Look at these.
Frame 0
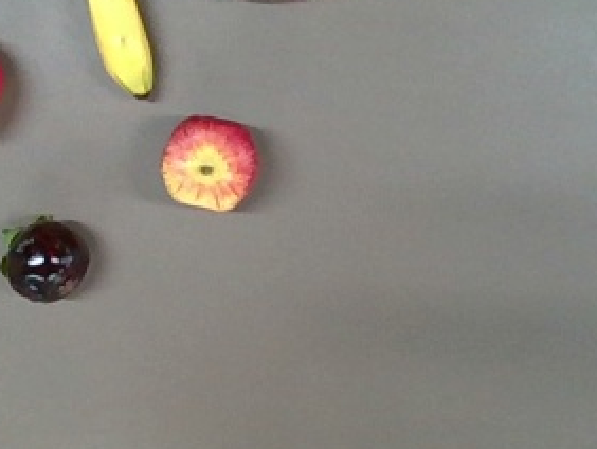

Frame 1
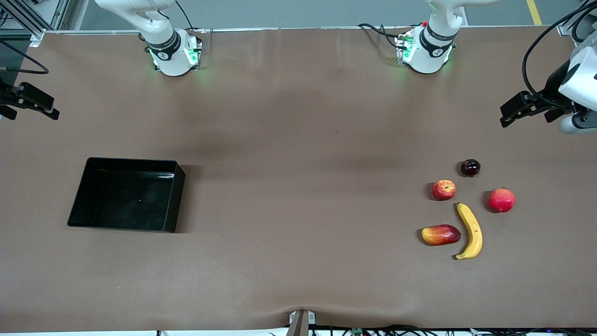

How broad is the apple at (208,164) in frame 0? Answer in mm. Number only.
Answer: 67
